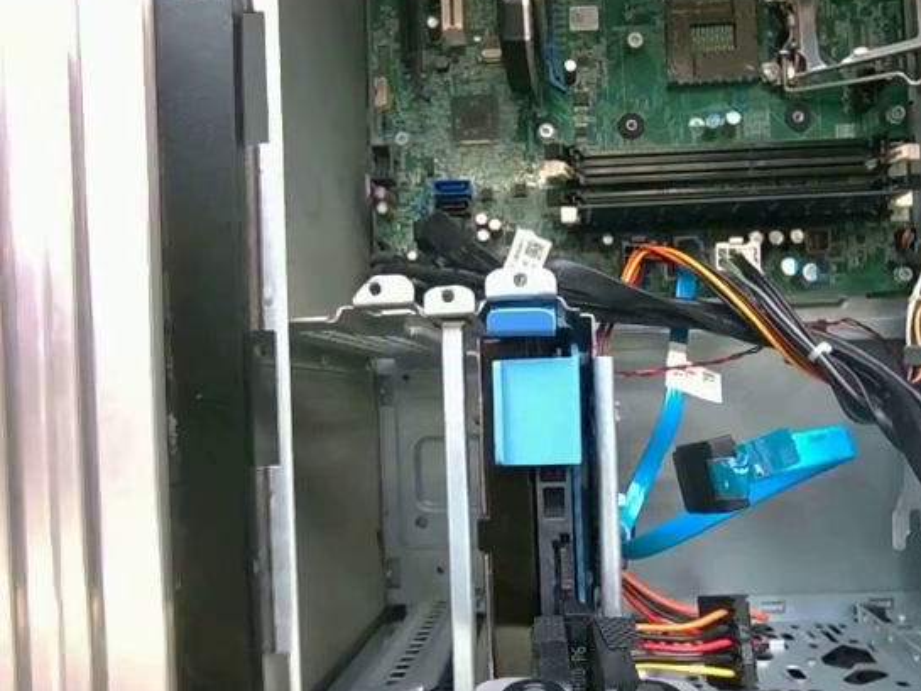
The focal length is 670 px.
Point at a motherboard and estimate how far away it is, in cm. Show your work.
Pixel: (599, 114)
Opposite edges: (374, 137), (908, 137)
Size in the image = 908 - 374 = 534 px
Real size ~ 23.9 cm
Distance from the camera = focal length * real size / size in the image = 670 * 23.9 / 534 = 30.0 cm
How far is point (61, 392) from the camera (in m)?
0.337
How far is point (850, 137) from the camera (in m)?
0.298
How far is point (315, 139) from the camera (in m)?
0.231
